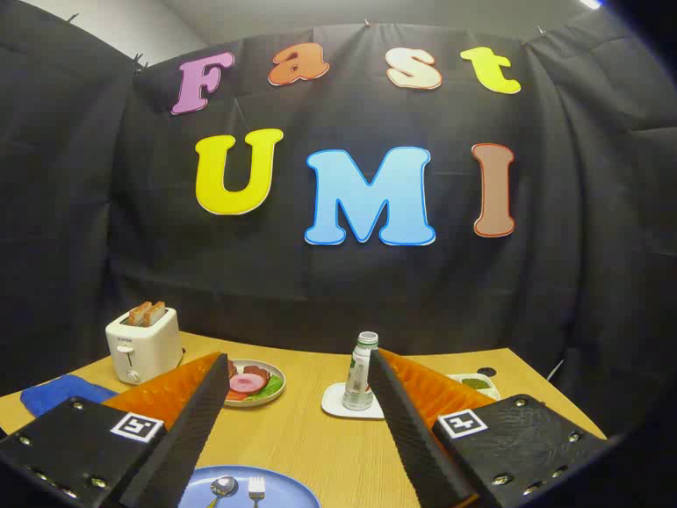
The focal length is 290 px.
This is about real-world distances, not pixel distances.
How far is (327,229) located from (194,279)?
0.47 m

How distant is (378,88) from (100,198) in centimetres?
107.4

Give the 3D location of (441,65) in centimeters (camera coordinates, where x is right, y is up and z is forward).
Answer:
(35.6, 67.4, 68.5)

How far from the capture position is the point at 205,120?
0.78 meters

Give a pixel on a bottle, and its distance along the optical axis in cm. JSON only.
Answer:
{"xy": [359, 372], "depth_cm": 50.6}

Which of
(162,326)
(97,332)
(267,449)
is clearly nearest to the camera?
(267,449)

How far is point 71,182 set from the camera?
0.65m

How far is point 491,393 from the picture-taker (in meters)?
0.52

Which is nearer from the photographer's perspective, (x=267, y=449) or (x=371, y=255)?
(x=267, y=449)

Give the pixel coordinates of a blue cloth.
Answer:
(62, 395)

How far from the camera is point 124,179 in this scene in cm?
83.1

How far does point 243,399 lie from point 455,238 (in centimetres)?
68.5

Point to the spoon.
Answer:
(220, 489)

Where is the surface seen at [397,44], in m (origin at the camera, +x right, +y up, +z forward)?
(0.227, 0.779, 0.689)

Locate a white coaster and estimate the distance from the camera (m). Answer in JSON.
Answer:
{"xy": [338, 403], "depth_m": 0.539}

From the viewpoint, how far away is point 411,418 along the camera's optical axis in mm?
85

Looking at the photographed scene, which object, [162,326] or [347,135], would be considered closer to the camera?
[162,326]

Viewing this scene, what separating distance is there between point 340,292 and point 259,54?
951 millimetres

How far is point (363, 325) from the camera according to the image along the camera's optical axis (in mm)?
801

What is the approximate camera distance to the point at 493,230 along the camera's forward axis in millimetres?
734

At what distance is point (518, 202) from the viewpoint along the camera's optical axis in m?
0.71

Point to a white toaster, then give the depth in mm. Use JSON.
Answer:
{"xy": [143, 346], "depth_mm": 466}

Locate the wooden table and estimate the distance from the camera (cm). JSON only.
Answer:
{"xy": [312, 442], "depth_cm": 40.9}
